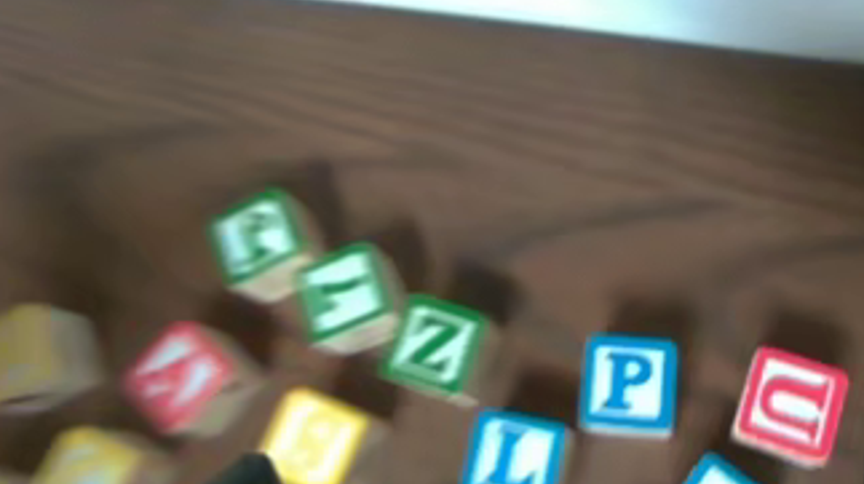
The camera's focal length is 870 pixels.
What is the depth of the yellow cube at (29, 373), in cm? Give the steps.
Actual span ~ 4.2 cm
Endpoints: (20, 305), (35, 411)
Span in pixels = sqrt((35 - 20)**2 + (411 - 305)**2) = 107 px
Depth = focal length * actual span / span in pixels = 870 * 4.2 / 107 = 34.1 cm
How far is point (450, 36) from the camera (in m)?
0.379
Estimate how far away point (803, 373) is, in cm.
28.1
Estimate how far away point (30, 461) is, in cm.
34.0
